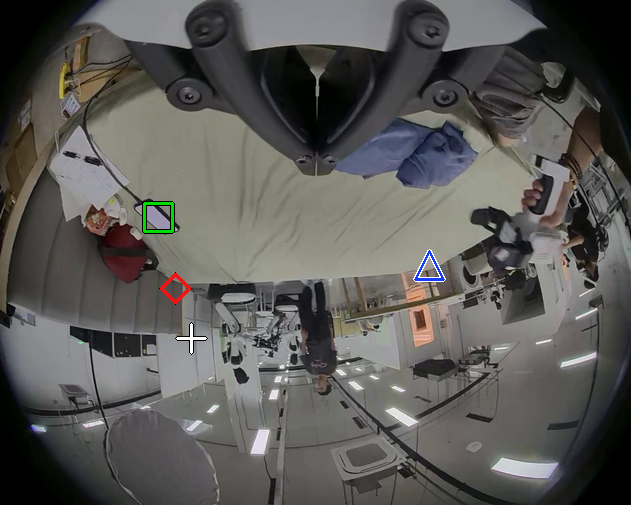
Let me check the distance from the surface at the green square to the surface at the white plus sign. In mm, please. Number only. 3142
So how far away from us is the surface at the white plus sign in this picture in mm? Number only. 2537
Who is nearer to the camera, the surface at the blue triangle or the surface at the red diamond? surface at the red diamond
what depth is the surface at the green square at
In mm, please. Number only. 417
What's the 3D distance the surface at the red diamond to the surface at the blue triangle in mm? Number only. 1858
